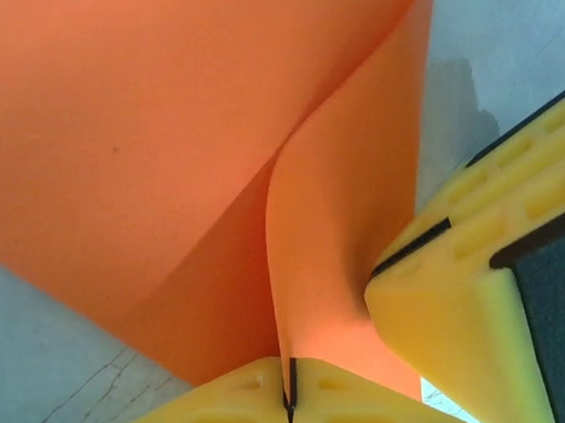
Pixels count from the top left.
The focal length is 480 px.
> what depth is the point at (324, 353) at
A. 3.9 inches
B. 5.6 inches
A
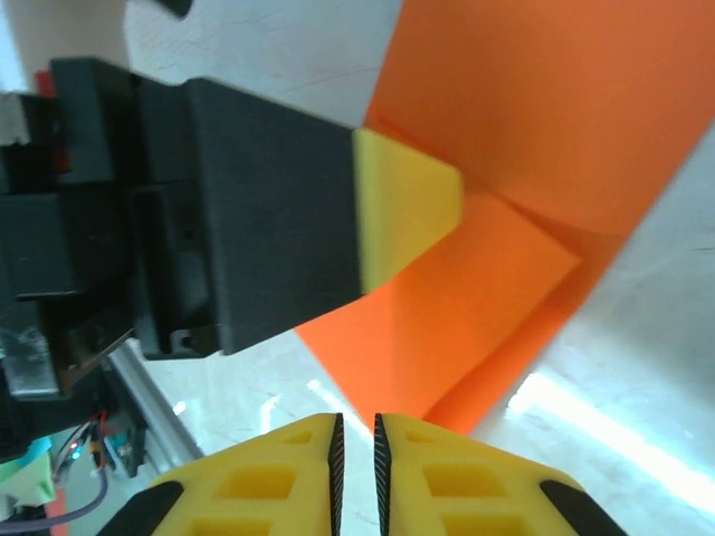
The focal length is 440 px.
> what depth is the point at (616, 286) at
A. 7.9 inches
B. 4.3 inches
B
